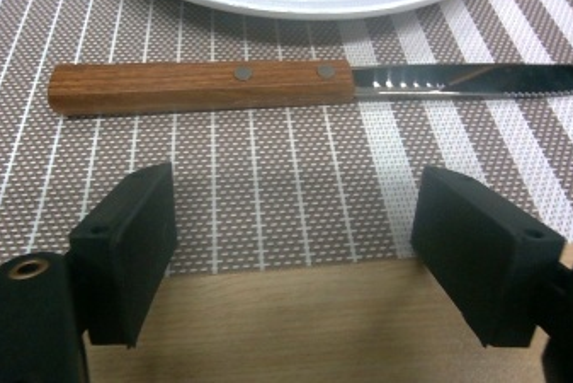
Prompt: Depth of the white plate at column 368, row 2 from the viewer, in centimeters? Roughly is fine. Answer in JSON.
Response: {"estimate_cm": 13}

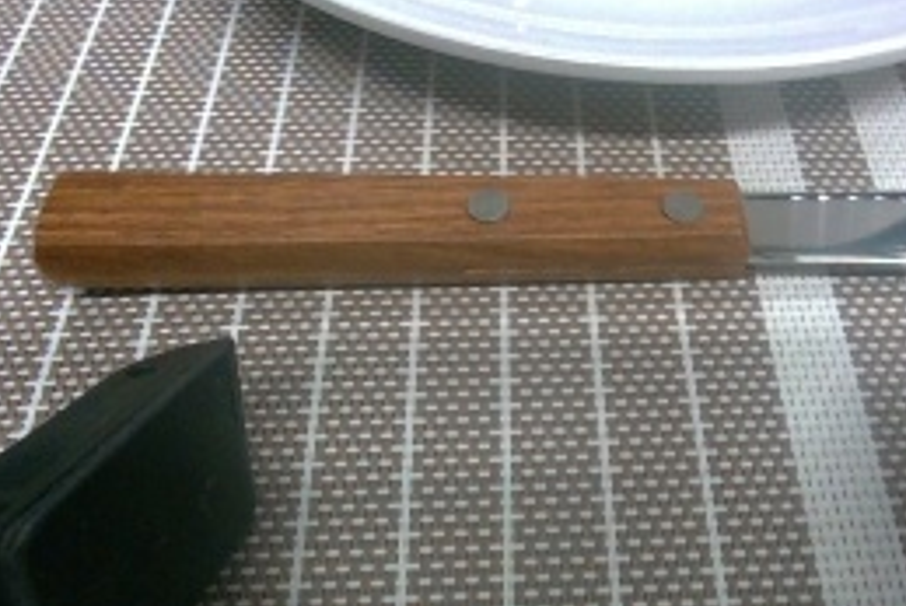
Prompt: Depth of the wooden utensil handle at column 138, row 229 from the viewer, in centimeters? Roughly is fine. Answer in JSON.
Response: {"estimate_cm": 10}

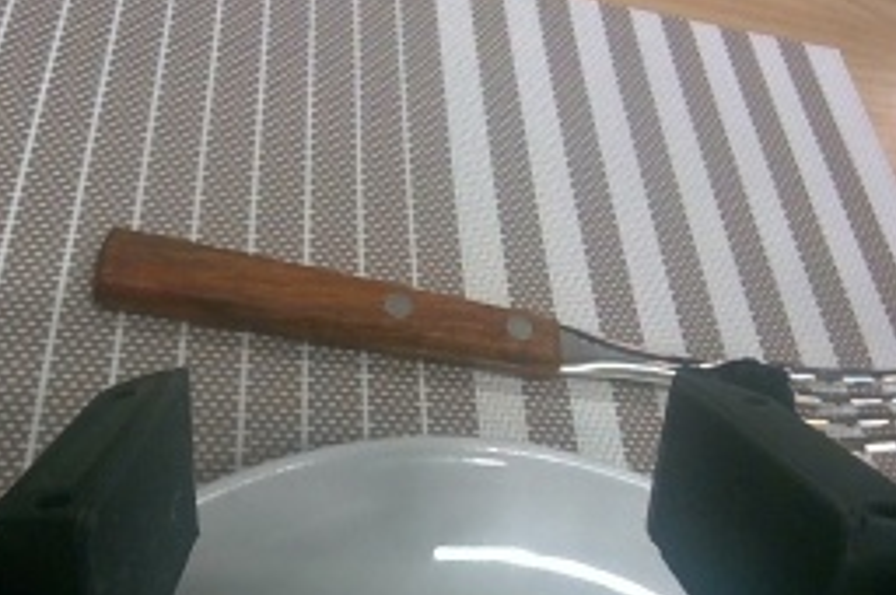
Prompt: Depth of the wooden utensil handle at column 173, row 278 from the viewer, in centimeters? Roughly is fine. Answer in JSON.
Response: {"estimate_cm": 15}

